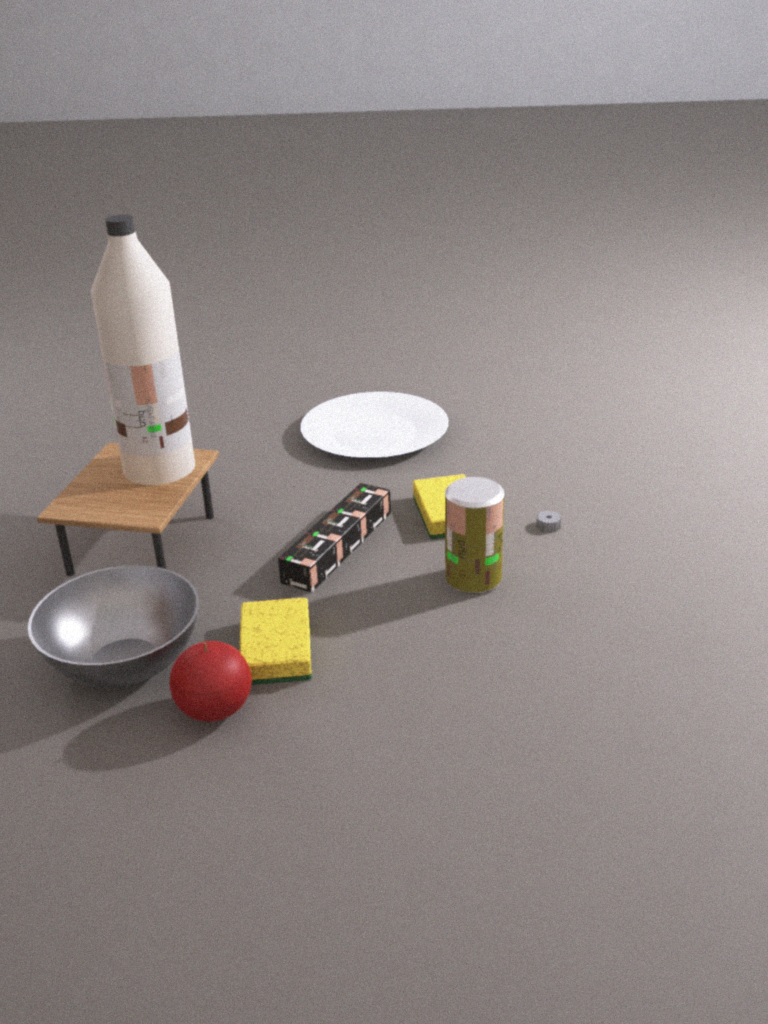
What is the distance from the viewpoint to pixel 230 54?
12.118 ft

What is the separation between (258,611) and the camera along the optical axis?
1170mm

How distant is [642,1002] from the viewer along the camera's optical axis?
782mm

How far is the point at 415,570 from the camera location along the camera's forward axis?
1277 millimetres

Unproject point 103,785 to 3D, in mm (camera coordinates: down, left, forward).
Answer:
(253, 260, 990)

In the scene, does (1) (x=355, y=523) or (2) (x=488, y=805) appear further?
(1) (x=355, y=523)

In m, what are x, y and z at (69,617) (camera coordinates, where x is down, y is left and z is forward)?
(0.115, 0.341, 1.161)

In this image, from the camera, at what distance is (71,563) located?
1.29 m

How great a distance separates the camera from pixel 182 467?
130.2cm

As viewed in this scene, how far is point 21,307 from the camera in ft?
6.99

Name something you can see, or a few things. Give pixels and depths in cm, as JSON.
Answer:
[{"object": "gear", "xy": [548, 521], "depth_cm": 133.5}, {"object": "can", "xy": [474, 534], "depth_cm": 118.5}]

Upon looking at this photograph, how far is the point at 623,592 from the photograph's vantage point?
1224mm

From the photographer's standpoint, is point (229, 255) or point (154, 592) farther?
point (229, 255)

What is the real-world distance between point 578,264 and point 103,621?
1.43 metres

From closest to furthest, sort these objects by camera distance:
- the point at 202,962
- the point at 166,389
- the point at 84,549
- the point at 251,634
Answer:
the point at 202,962 < the point at 251,634 < the point at 166,389 < the point at 84,549

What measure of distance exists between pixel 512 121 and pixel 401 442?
234.1 centimetres

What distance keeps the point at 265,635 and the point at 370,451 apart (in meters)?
0.47

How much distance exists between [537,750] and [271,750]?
0.25 m
